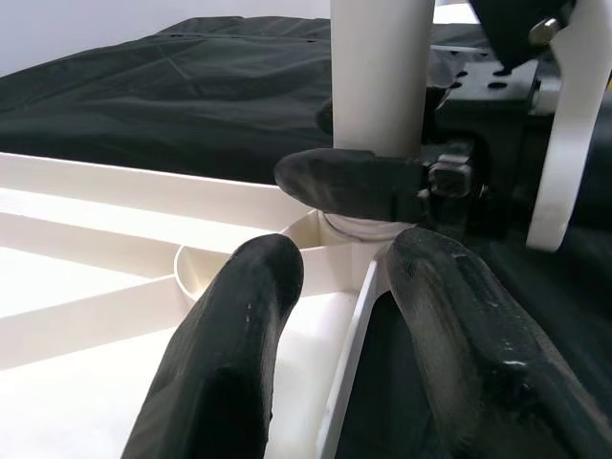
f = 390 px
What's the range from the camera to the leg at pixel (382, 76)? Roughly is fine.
12 cm.
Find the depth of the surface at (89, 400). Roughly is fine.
15 cm.
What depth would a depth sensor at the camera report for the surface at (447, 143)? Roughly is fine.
12 cm.
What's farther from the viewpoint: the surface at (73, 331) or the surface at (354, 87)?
The surface at (73, 331).
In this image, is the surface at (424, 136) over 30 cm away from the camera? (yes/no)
No.
